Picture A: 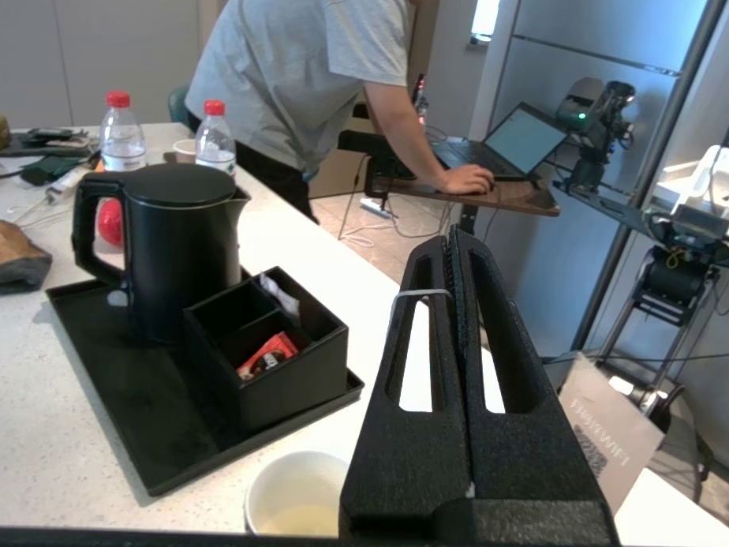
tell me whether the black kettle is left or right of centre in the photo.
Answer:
left
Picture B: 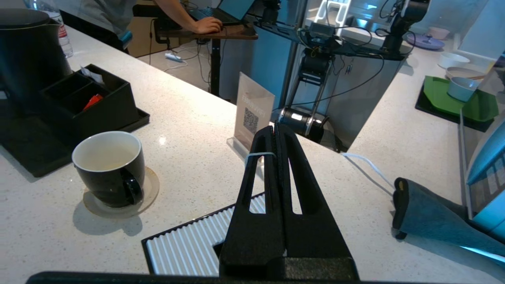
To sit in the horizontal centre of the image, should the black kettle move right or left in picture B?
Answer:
right
